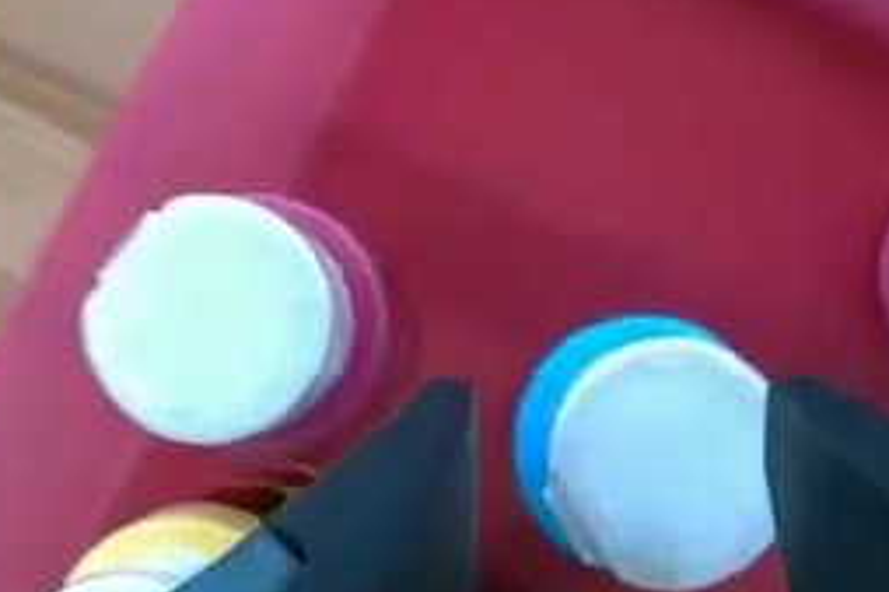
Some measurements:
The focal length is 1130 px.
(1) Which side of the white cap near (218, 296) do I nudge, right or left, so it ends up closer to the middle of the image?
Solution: left
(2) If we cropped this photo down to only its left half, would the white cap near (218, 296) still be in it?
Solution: yes
